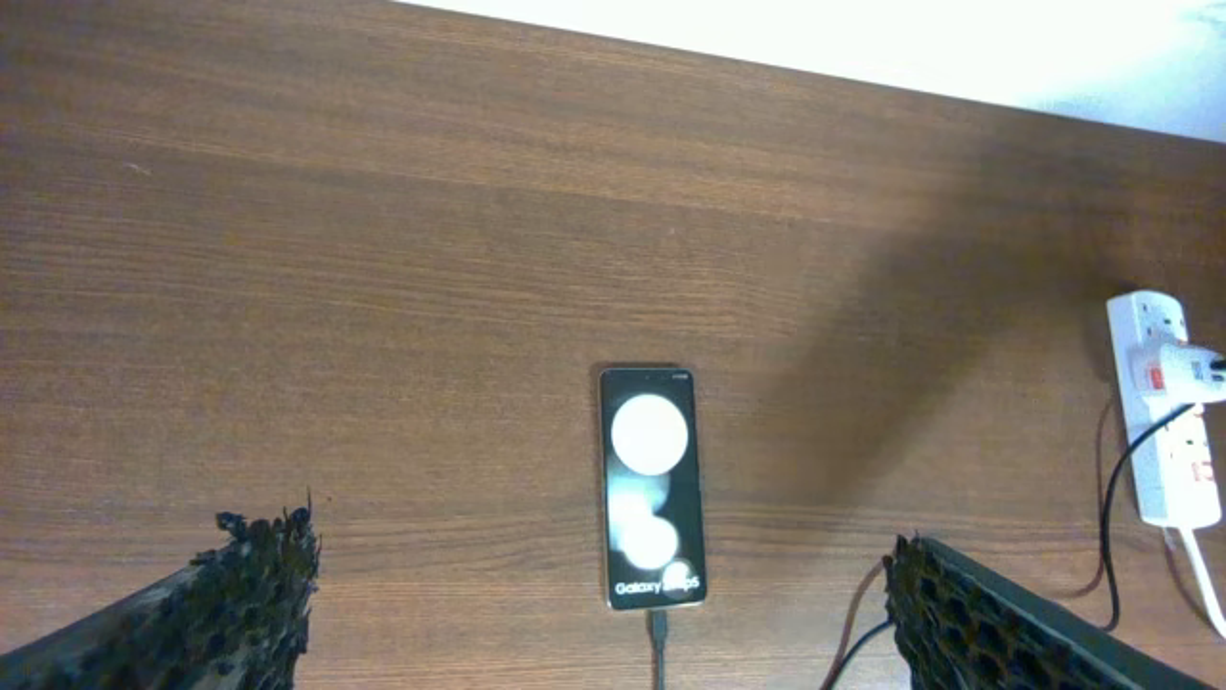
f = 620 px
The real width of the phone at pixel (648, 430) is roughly 7.0 cm.
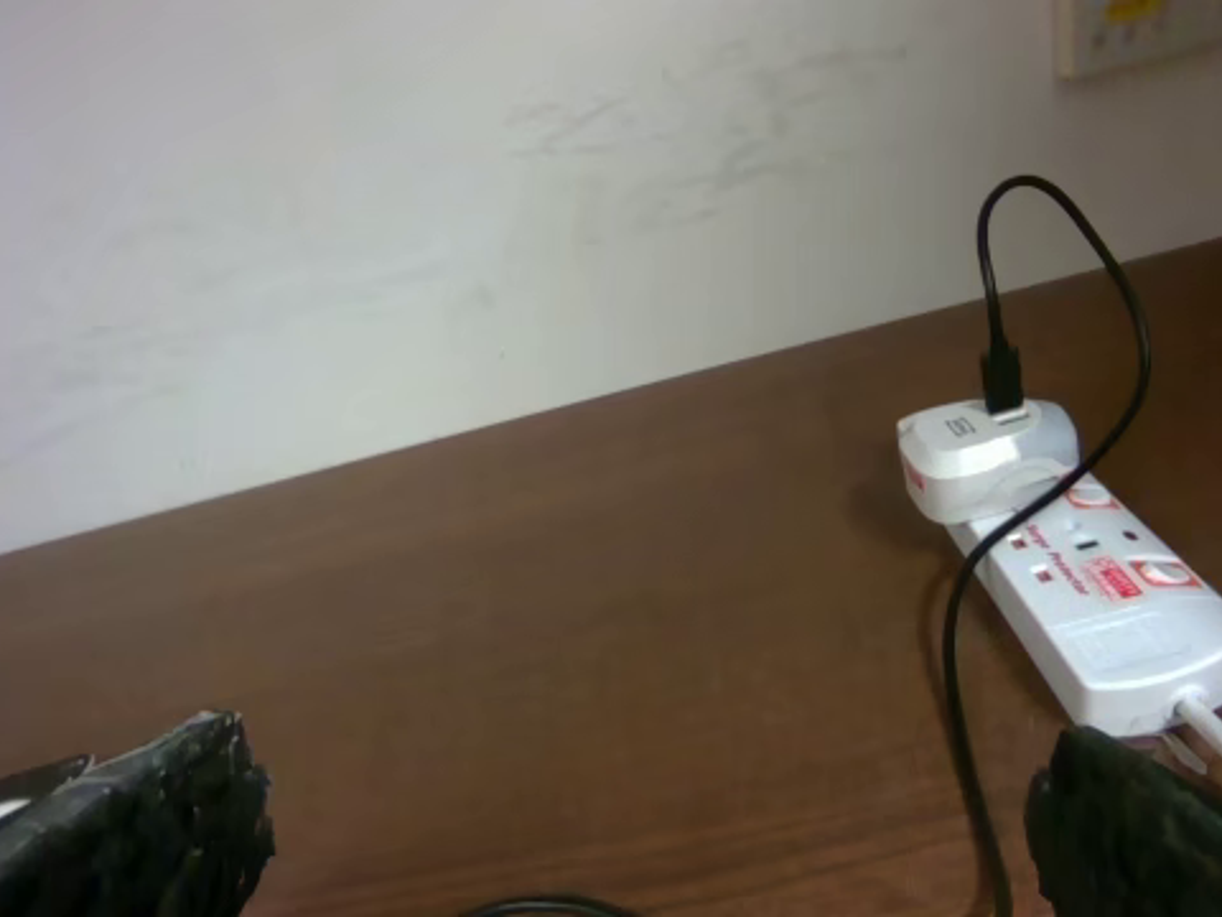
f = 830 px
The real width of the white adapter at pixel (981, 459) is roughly 7.1 cm.
